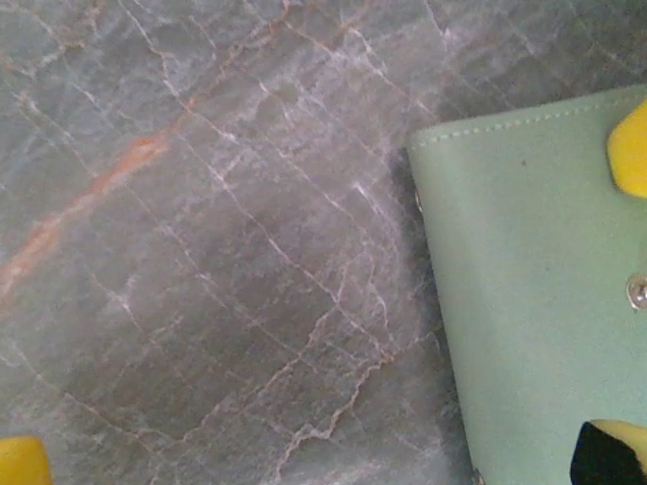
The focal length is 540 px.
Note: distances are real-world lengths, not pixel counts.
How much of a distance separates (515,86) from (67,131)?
0.390 feet

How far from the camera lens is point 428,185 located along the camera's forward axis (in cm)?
13.3

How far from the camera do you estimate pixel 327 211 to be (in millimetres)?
141

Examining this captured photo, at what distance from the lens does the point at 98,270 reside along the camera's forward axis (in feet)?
0.435

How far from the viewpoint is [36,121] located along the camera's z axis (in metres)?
0.131

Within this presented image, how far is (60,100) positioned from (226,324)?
2.78 inches

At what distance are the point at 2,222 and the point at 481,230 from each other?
11.8 cm

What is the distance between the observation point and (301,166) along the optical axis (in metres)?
0.140

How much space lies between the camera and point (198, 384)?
0.135m

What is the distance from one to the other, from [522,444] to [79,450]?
111mm

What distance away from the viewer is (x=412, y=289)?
0.470 ft

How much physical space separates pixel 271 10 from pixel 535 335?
4.20 inches

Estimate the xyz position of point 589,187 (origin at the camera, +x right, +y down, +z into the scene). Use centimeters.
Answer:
(6.7, -1.4, 13.7)

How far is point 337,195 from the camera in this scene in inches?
5.56

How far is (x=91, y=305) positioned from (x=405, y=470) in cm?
9.2

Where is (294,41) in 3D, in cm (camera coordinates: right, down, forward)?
(-0.8, -5.3, 14.1)

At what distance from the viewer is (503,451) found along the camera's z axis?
0.134 m

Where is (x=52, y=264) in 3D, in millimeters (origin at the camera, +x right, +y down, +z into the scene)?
(-68, 6, 131)
